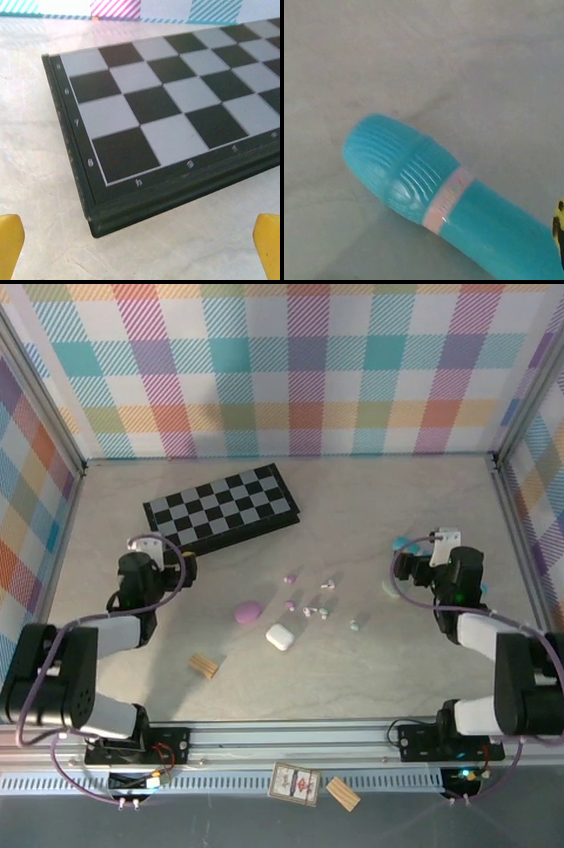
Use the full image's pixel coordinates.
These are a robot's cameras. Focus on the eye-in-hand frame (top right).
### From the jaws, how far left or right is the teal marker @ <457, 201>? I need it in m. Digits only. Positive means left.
-0.031

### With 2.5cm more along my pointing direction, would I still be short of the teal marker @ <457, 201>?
Yes.

